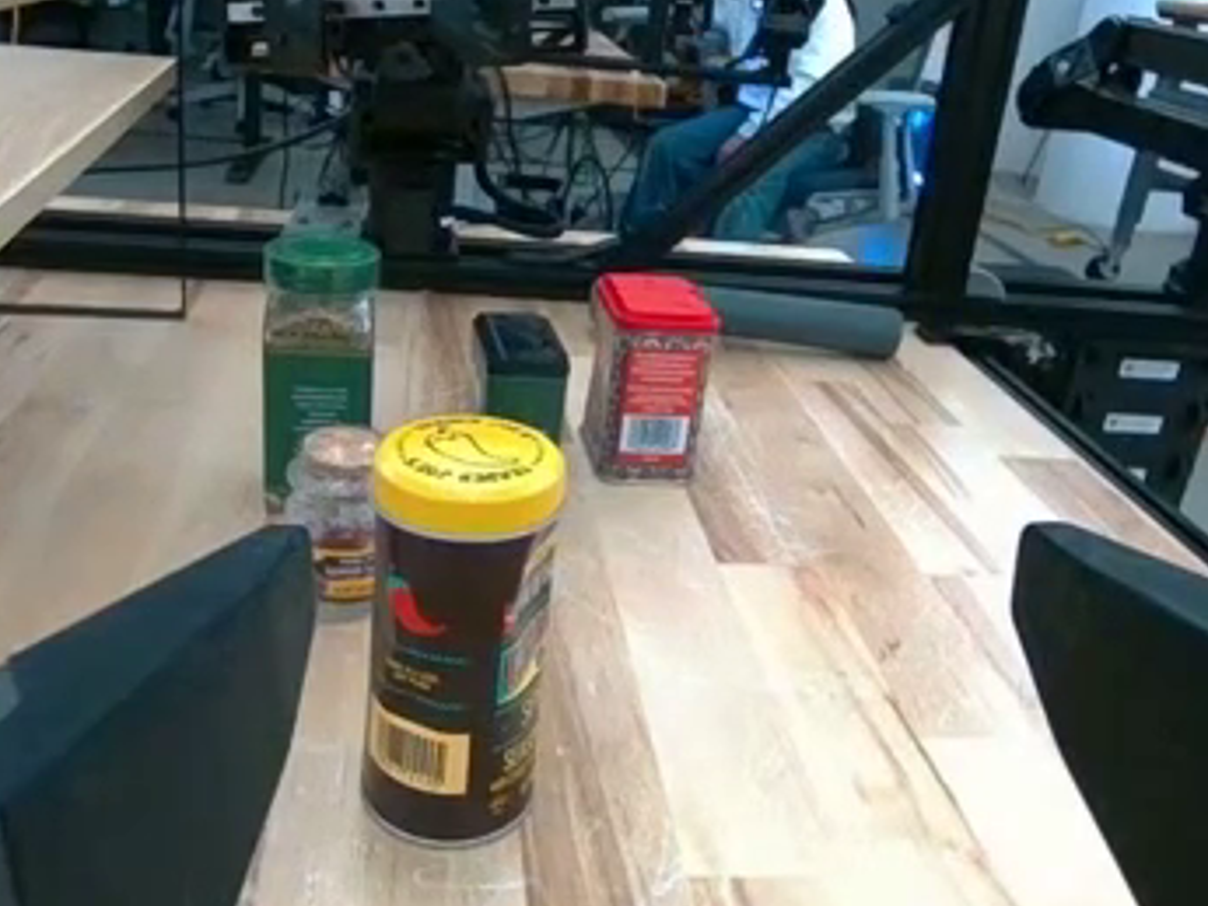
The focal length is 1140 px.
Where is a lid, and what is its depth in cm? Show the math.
Pixel: (467, 466)
Edge pixels: (376, 477), (561, 477)
Size in pixels = 561 − 376 = 185 px
Actual size ≈ 4.6 cm
Distance = focal length × actual size / size in pixels = 1140 × 4.6 / 185 = 28.3 cm
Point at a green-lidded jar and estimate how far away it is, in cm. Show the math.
Pixel: (316, 337)
Edge pixels: (264, 370), (372, 370)
Size in pixels = 372 − 264 = 108 px
Actual size ≈ 4.2 cm
Distance = focal length × actual size / size in pixels = 1140 × 4.2 / 108 = 44.3 cm
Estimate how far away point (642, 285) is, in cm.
53.1
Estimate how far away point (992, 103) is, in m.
0.738
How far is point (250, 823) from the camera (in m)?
0.092
